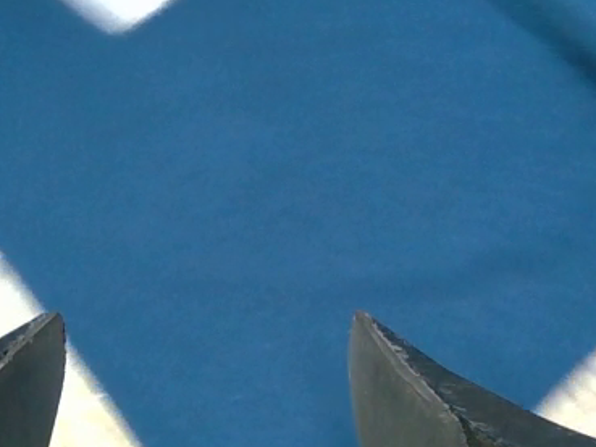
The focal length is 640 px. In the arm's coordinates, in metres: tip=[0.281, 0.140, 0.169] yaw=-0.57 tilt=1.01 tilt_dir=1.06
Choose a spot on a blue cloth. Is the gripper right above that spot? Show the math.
Blue cloth: pixel (436, 110)
Spot straight below the gripper: (251, 333)
Offset right in the picture ≈ 0.090 m
Offset up in the picture ≈ 0.106 m
Picture right, in the arm's axes = (cos(yaw), sin(yaw)) = (cos(-0.57), sin(-0.57)) = (0.842, -0.540)
Picture up, in the arm's axes = (-sin(yaw), cos(yaw)) = (0.540, 0.842)
Move = offset right × picture right + offset up × picture up = 0.090 × (0.842, -0.540) + 0.106 × (0.540, 0.842) = (0.133, 0.041) m
New position = tip + move = (0.281, 0.140) + (0.133, 0.041) = (0.414, 0.181) m
Distance to move = √(0.133² + 0.041²) = 0.139 m
Lined up (within 0.02 m)? 0.139 ≥ 0.02, so no
